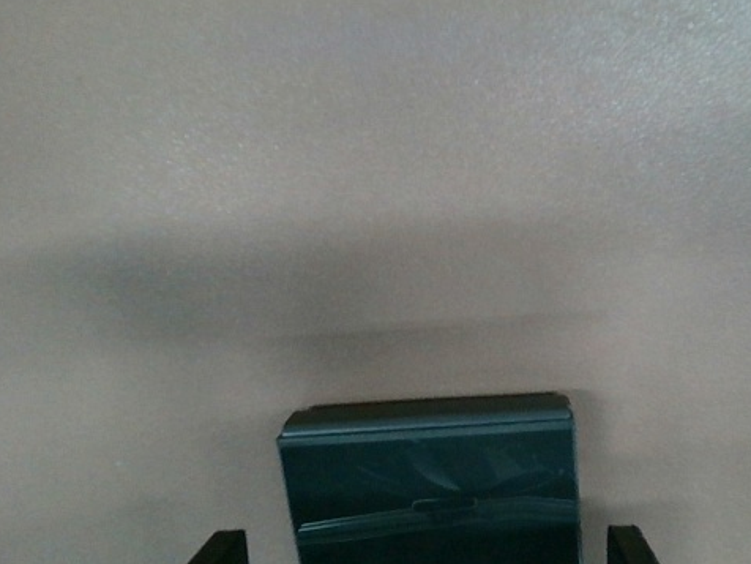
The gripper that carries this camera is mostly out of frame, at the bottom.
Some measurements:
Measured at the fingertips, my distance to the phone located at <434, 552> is 1.9 cm.
